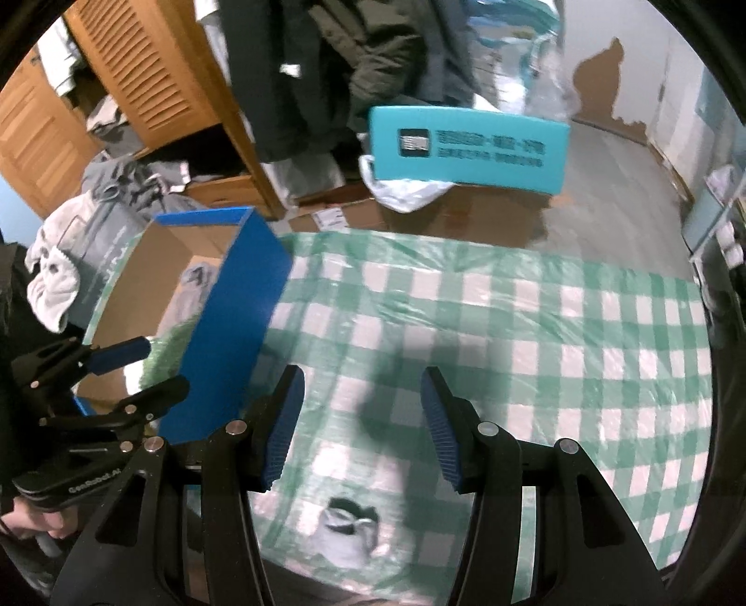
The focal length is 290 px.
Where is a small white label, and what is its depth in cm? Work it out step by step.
Location: (330, 219)
Edge pixels: (315, 222), (344, 217)
Apparent size = √((344 - 315)² + (222 - 217)²) = 29 px
Real size ≈ 7.6 cm
Depth = focal length · real size / apparent size = 290 · 7.6 / 29 = 76.0 cm
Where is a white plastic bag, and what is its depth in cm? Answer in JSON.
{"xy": [402, 194], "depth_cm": 47.5}
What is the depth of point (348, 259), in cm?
34.2
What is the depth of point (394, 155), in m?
0.445
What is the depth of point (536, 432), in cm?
22.8
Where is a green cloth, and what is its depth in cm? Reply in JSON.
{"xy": [594, 354], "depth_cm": 23.9}
